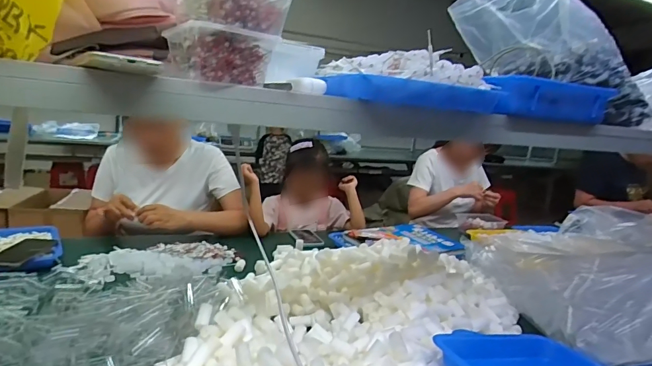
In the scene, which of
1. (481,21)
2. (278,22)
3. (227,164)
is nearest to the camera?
(278,22)

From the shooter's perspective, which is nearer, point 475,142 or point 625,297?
point 625,297

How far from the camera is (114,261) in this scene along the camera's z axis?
1.006 m

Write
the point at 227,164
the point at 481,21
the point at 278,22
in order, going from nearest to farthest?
the point at 278,22 → the point at 481,21 → the point at 227,164

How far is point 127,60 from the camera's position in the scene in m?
0.423

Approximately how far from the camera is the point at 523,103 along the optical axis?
662 mm

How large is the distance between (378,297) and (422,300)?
3.28 inches

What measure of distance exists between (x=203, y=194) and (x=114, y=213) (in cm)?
31.1

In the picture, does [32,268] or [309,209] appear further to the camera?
[309,209]

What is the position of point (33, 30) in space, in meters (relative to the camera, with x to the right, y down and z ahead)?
(-0.306, -0.160, 0.432)

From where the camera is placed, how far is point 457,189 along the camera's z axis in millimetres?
1684

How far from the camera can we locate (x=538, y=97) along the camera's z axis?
65.6 cm

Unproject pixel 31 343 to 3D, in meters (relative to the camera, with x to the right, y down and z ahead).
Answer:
(-0.439, 0.240, 0.615)

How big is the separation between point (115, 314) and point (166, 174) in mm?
719

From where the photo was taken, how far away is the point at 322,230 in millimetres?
1455

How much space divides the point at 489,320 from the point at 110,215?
0.974m

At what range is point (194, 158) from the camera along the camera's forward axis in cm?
136.1

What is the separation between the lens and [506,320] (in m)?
0.823

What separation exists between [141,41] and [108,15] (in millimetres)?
69

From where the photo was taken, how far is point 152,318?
2.284 ft

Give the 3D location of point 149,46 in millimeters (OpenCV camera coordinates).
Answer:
(-264, -205, 618)

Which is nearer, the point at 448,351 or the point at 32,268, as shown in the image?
the point at 448,351

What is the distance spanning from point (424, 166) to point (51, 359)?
57.92 inches
